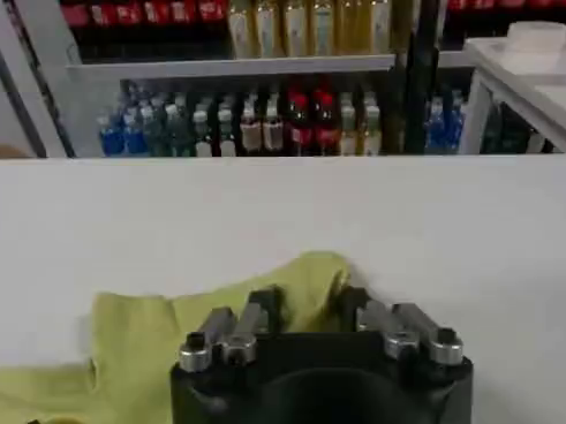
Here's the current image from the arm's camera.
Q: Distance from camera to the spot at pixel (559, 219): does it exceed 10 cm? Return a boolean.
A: true
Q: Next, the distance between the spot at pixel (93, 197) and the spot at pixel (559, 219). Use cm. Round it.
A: 35
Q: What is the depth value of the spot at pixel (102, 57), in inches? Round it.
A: 40
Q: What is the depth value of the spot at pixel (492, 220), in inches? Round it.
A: 10
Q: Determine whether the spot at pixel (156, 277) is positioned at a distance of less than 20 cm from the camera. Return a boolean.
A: false
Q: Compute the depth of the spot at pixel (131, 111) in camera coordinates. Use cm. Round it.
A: 111
